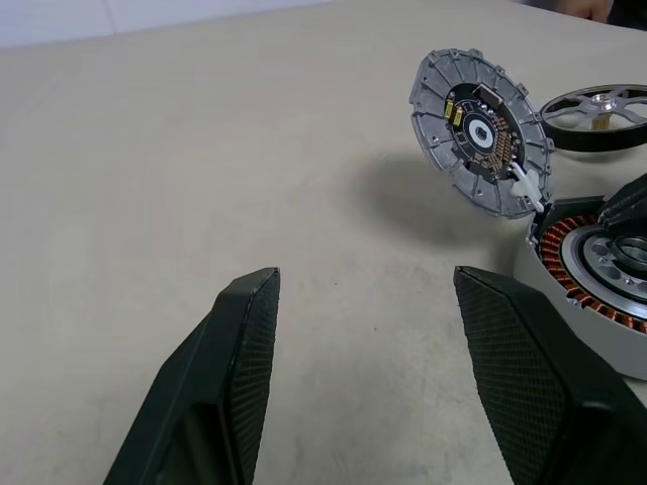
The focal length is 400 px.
What distance separates pixel (x=515, y=444) from the camera? Reply in plain English.

Looking through the camera, pixel (x=515, y=444) is about 7.4 cm away.

Which of pixel (x=382, y=403) and pixel (x=169, y=292) is the camera farther from? Reply in plain English.

Measured from the camera, the farther of pixel (x=382, y=403) and pixel (x=169, y=292) is pixel (x=169, y=292).

I need to know which of pixel (x=47, y=448) and pixel (x=465, y=192) is farther from the camera. Reply in plain English.

For pixel (x=47, y=448) versus pixel (x=465, y=192), the deeper object is pixel (x=465, y=192).

